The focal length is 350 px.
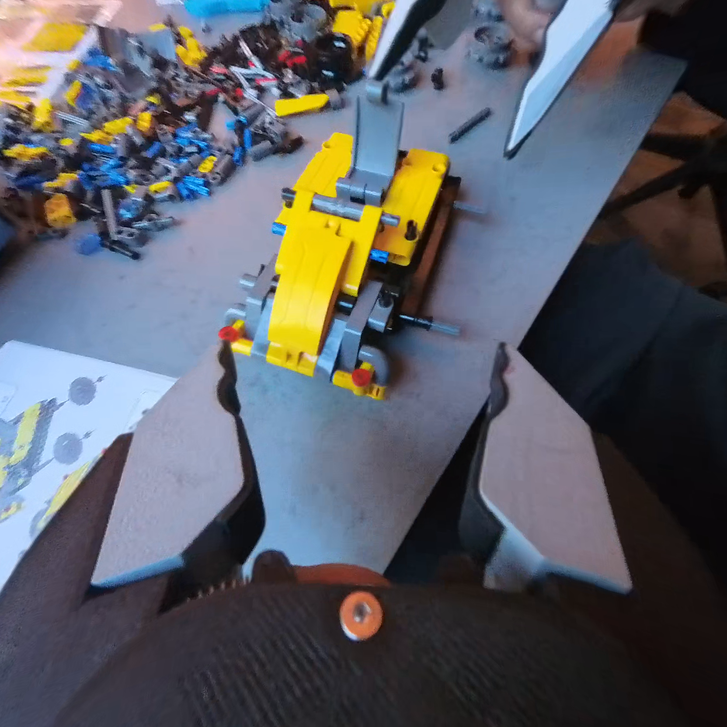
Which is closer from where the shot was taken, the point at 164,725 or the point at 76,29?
the point at 164,725

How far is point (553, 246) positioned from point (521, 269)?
0.026 m

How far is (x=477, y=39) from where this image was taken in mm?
278

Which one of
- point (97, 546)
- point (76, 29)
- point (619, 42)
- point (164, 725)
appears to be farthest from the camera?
point (76, 29)

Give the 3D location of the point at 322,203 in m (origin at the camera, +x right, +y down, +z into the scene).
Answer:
(-0.018, -0.071, 0.157)

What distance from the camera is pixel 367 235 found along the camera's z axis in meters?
0.153

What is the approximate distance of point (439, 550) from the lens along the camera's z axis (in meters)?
0.147

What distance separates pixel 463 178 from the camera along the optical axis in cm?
23.1

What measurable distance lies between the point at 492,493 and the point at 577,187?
9.06 inches

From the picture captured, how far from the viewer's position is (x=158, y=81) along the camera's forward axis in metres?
0.264

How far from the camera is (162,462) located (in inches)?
3.06

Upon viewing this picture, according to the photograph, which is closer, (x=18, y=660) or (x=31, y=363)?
(x=18, y=660)

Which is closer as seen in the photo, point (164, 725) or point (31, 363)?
point (164, 725)

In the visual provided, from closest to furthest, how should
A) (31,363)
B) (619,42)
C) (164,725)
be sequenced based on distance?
(164,725)
(31,363)
(619,42)

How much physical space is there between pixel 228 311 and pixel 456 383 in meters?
0.116

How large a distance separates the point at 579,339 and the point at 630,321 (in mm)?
41

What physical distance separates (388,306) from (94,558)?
12.5 centimetres

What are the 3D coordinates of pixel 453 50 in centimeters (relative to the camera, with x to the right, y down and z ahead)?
(7.3, -25.5, 29.2)

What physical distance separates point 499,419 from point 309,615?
0.206 feet

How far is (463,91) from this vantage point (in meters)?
0.268

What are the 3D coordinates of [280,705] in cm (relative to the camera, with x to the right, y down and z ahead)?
(-1.0, 4.1, 4.1)

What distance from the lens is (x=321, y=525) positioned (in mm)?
149

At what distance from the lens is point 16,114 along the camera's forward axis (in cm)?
26.0
